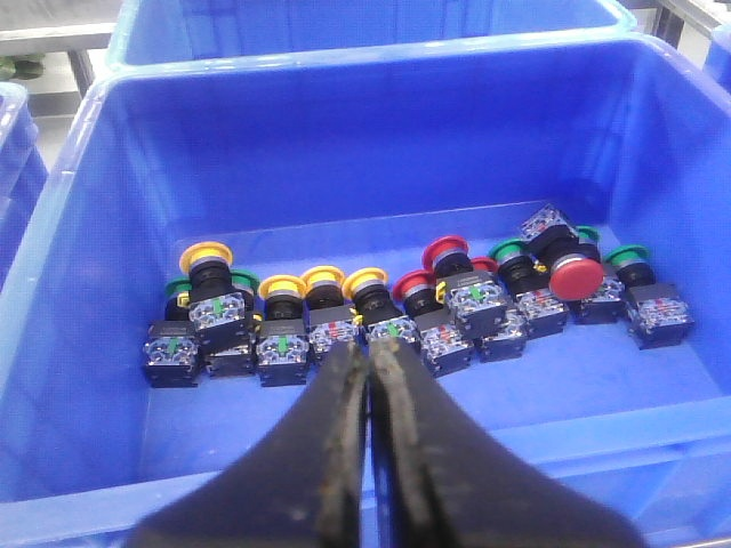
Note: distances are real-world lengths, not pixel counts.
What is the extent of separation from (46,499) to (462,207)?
41.3cm

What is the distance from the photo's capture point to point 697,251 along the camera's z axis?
40.2 cm

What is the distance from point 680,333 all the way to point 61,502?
0.40 metres

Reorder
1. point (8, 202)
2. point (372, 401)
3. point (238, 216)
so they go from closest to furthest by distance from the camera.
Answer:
point (372, 401) < point (8, 202) < point (238, 216)

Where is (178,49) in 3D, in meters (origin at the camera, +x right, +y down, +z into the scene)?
(-0.209, -0.222, 0.629)

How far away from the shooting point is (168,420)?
386 mm

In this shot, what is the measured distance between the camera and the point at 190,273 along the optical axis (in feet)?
1.34

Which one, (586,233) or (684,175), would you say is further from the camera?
(586,233)

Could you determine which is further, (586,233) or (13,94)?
(586,233)

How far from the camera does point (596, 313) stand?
1.403 ft

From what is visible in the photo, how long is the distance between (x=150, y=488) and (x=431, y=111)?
34.7 cm

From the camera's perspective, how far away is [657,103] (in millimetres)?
425

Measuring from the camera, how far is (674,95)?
0.40 m

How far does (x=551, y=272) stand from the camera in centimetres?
41.4

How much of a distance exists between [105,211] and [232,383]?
0.15m

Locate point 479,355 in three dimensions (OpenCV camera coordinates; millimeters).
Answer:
(84, 80, 418)

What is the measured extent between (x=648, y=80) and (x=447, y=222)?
0.20m

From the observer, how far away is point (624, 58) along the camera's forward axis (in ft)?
1.44

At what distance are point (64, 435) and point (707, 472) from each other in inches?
11.82

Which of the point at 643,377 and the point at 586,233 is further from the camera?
the point at 586,233

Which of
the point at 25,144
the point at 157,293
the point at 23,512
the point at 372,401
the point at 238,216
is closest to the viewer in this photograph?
the point at 372,401

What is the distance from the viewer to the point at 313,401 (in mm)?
88

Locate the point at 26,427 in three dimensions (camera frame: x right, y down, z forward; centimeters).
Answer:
(-14.4, 7.6, 24.0)
